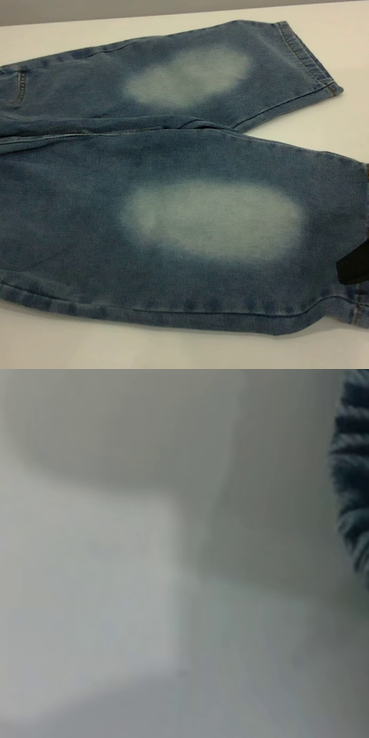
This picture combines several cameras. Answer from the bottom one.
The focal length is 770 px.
**Question:** Between the spot at pixel (210,432) and the spot at pixel (142,619), how far is it? Use cm.
**Answer:** 4.3 centimeters

**Question:** Need depth of the spot at pixel (204,449) from the camera. Use cm.
**Answer:** 16.5 centimeters

**Question:** From where this photo was taken, how far away is the spot at pixel (41,642)? Use cm.
**Answer:** 16.7 centimeters

**Question:** In the actual world, the spot at pixel (41,642) is how far from the spot at pixel (204,449)? Use cm.
**Answer:** 5.4 centimeters

**Question:** Camera distance of the spot at pixel (226,708)? Use cm.
**Answer:** 16.9 centimeters

